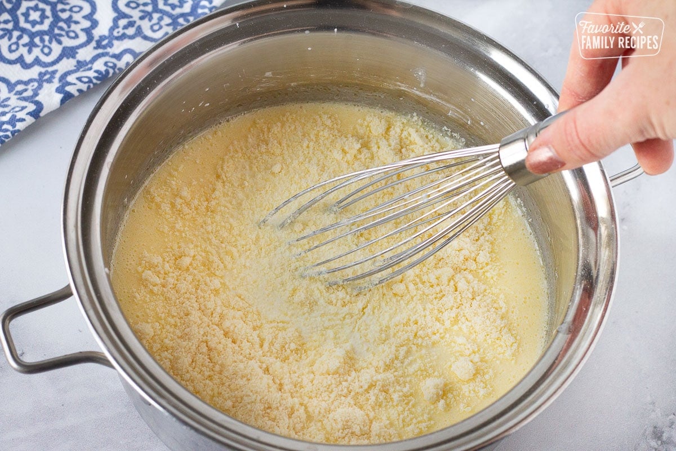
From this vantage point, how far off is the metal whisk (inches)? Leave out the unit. 16.0
